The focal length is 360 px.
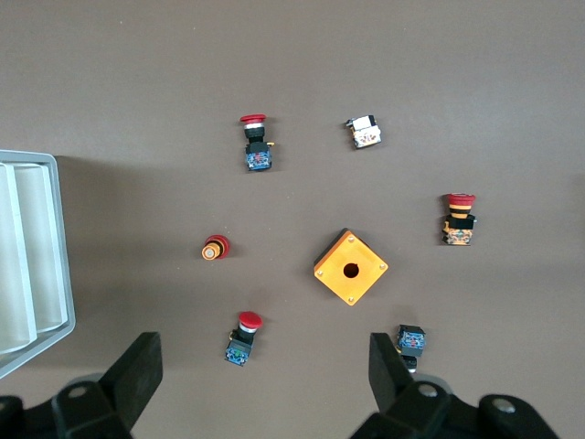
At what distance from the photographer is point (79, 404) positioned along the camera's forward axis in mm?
98

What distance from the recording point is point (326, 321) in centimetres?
56.7

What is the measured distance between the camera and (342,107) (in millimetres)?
520

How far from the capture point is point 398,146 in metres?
0.525

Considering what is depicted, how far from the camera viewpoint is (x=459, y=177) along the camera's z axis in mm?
529

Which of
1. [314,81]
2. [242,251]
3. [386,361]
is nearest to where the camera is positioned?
[386,361]

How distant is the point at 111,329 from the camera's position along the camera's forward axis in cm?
58.1

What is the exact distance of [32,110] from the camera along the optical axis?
0.535 m

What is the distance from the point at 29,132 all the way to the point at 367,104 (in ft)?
1.695

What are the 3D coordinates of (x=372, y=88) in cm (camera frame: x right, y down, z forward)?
(11.3, -19.7, 51.5)

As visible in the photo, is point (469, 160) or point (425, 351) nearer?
point (469, 160)

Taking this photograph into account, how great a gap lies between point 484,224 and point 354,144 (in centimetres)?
23.4

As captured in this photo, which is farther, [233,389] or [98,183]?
[233,389]

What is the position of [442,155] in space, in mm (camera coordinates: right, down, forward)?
(220, -100, 525)

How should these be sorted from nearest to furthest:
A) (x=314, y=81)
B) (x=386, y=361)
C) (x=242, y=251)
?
(x=386, y=361)
(x=314, y=81)
(x=242, y=251)

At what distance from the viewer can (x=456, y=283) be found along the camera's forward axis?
1.811 feet

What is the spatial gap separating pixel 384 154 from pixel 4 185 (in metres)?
0.506

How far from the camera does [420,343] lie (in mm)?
538

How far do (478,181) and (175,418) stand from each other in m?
0.625

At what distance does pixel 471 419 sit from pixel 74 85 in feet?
2.073

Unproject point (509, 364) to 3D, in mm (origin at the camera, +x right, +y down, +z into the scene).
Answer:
(346, 228, 567)

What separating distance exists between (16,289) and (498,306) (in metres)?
0.693
